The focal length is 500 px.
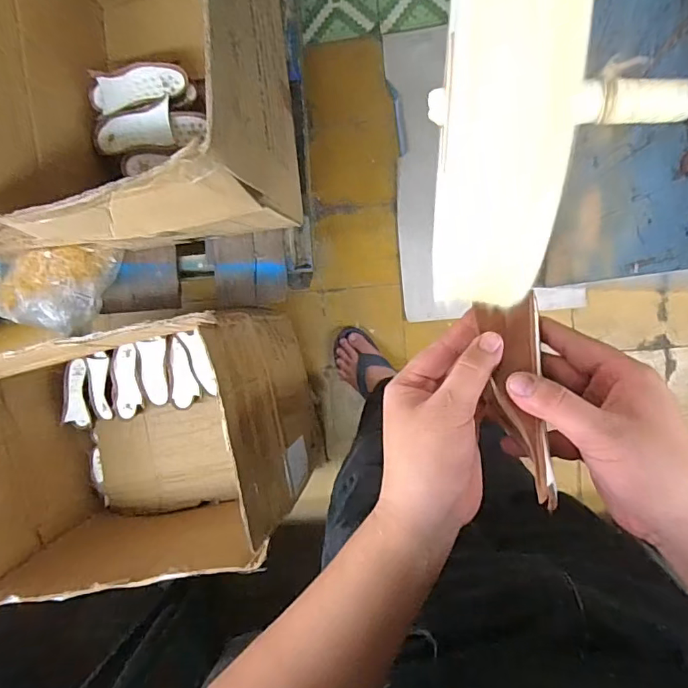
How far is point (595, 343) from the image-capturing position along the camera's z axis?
0.366 m

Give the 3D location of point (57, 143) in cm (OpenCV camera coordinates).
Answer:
(-50.4, -35.2, 87.5)

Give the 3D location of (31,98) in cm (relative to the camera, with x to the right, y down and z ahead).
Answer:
(-51.6, -40.7, 82.3)

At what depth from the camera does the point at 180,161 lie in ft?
1.905

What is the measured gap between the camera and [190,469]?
51.13 inches

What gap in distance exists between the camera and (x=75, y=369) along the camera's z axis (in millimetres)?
1309

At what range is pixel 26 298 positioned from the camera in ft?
3.376

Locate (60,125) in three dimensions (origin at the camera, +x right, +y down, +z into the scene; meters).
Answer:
(-0.503, -0.387, 0.883)

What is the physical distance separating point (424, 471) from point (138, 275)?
90.7 cm

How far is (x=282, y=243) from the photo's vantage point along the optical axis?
1003mm

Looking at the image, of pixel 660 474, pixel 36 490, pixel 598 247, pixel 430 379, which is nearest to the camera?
pixel 660 474

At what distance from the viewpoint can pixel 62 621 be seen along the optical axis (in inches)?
48.96

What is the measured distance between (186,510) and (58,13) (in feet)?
3.434

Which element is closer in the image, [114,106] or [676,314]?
[114,106]

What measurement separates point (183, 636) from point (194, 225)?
0.942 metres

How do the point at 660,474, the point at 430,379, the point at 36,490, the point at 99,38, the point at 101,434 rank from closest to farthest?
the point at 660,474 → the point at 430,379 → the point at 99,38 → the point at 36,490 → the point at 101,434

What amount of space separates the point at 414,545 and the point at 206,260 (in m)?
0.866

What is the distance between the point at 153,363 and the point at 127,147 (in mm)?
536

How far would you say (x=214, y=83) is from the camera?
1.865ft

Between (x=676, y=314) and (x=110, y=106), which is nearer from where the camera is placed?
(x=110, y=106)

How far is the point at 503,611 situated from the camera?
0.438 meters

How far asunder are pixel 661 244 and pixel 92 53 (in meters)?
1.049

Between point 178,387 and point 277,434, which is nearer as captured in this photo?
point 277,434
